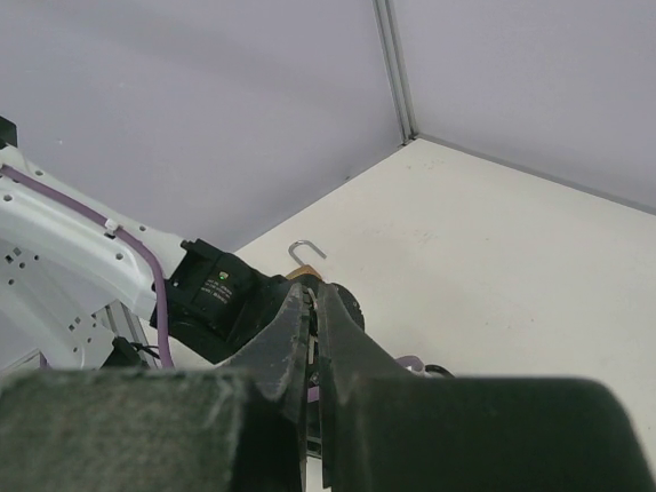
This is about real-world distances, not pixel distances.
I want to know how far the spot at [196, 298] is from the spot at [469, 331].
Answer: 14.6 in
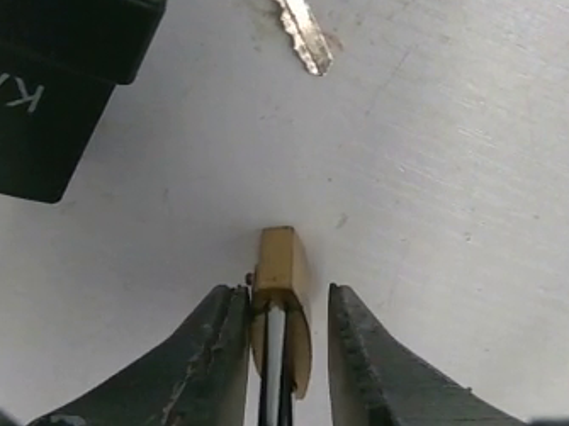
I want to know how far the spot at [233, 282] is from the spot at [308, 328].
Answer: 1.2 in
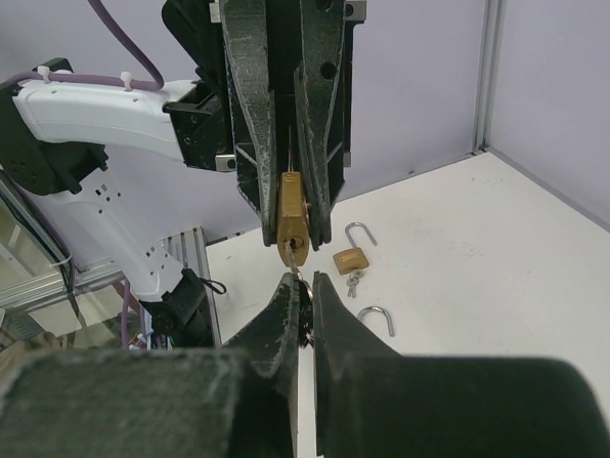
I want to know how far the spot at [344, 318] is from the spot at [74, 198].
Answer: 18.0 in
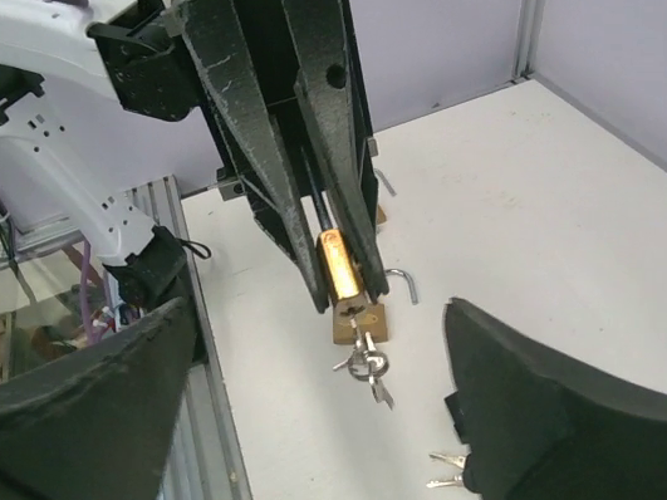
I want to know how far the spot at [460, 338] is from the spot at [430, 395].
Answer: 17.7 in
